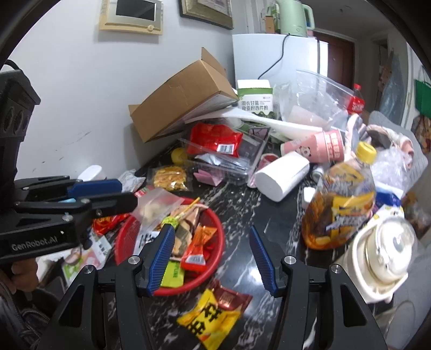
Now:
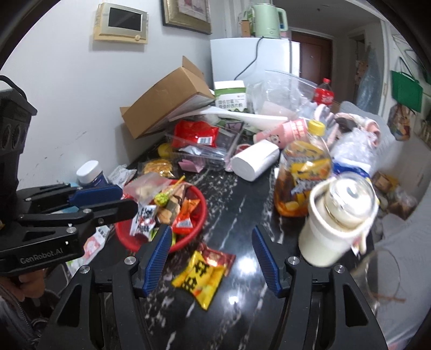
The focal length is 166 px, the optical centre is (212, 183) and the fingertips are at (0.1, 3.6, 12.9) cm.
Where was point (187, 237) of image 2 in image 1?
[198, 278]
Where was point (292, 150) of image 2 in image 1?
[334, 177]
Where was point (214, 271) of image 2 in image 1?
[226, 317]
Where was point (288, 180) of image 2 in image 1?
[325, 213]
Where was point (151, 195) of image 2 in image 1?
[158, 218]
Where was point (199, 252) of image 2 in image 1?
[211, 289]
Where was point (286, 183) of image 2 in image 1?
[322, 215]
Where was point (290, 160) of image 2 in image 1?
[333, 190]
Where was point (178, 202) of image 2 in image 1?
[189, 229]
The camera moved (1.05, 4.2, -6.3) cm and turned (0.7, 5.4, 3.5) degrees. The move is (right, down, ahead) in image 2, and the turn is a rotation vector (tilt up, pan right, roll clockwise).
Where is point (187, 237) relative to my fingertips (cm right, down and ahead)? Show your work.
In image 1: (198, 278)
Lens distortion: too large to triangulate
Depth ≈ 24.5 cm
Right of the camera ≈ -3.7 cm
Down from the camera ≈ 8.3 cm
Offset = (right, down, depth) - fingertips = (-3.7, 8.3, 24.5) - (0.1, 3.6, 12.9) = (-3.8, 4.7, 11.6) cm
Between the fingers? no
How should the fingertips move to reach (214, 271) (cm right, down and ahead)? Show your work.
In image 1: (226, 317)
Lens distortion: too large to triangulate
Depth ≈ 22.5 cm
Right of the camera ≈ 0.3 cm
Down from the camera ≈ 13.2 cm
Offset = (right, down, depth) - fingertips = (0.3, 13.2, 22.5) - (0.1, 3.6, 12.9) = (0.2, 9.6, 9.6) cm
Between the fingers? no
